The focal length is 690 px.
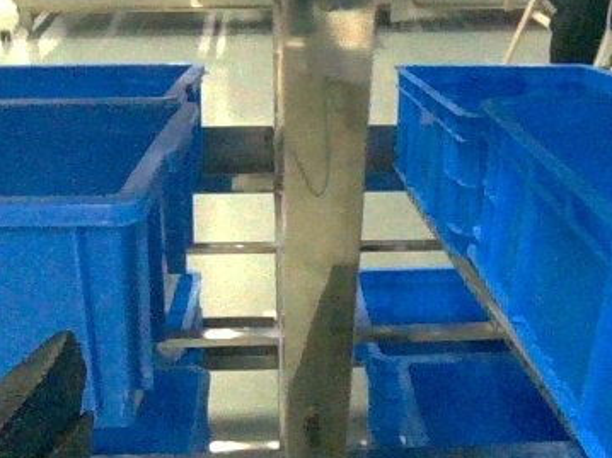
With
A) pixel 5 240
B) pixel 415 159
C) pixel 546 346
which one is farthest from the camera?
pixel 415 159

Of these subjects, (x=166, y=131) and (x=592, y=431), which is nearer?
(x=592, y=431)

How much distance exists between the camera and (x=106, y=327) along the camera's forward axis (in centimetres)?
45.8

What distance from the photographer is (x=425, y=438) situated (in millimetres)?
867

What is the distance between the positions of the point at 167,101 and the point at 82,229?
349 mm

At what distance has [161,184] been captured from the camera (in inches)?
19.79

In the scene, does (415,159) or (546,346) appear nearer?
(546,346)

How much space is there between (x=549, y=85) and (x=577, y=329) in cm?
73.4

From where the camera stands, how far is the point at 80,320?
453 millimetres

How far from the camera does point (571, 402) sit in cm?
48.6

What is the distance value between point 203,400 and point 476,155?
0.545 meters

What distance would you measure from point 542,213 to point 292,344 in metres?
0.264

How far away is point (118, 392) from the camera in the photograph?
0.480 meters

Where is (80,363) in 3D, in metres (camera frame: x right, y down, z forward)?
(-0.033, 0.020, 0.101)

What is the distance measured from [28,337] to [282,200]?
23.4 centimetres

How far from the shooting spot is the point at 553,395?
504mm

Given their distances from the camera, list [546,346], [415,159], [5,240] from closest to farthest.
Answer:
[5,240] → [546,346] → [415,159]

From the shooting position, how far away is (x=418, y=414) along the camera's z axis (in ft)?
2.942

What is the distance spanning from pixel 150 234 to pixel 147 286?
45mm

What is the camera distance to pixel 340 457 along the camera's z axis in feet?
1.379

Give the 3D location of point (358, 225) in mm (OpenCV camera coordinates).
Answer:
(25, -2, 329)

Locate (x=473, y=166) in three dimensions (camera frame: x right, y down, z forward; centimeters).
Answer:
(17.5, -6.7, 72.2)

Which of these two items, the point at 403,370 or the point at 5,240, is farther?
the point at 403,370
